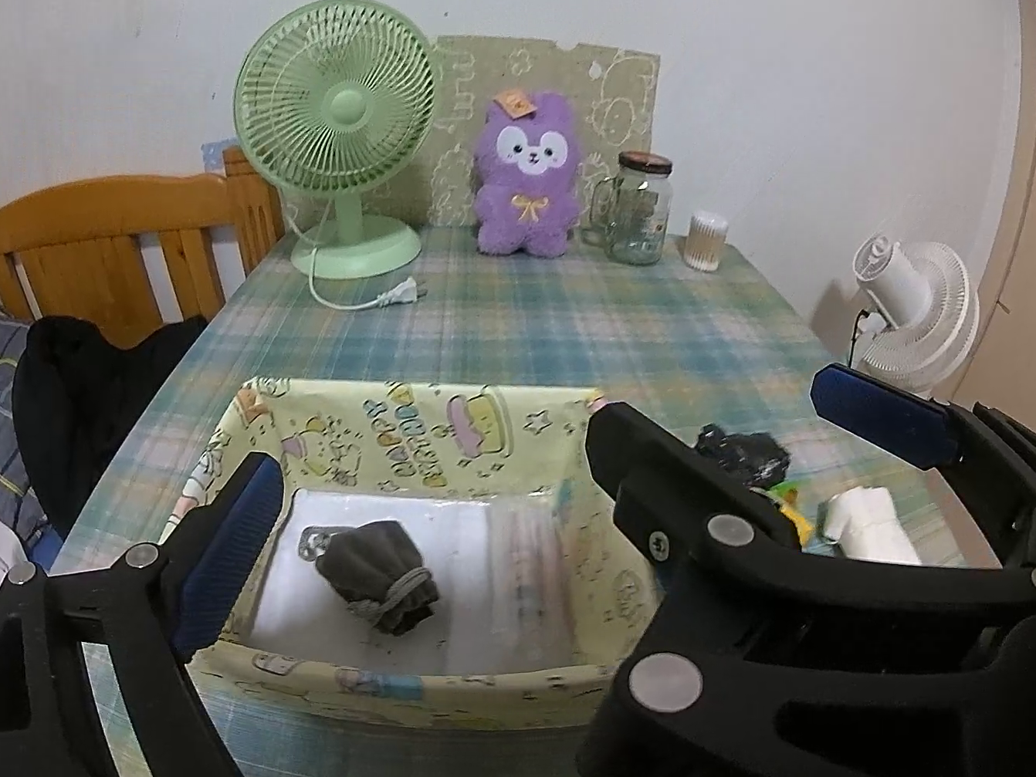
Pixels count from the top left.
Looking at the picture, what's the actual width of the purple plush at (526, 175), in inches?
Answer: roughly 5.4 inches
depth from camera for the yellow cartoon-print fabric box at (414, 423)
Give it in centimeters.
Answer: roughly 24.9 centimeters
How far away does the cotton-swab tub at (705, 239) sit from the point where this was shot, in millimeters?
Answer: roughly 563 millimeters
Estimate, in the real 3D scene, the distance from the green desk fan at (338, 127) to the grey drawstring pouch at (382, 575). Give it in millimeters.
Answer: roughly 386 millimeters
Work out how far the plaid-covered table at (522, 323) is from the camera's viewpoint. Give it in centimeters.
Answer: roughly 47.2 centimeters
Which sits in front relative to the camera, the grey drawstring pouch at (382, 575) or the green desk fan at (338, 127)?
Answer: the grey drawstring pouch
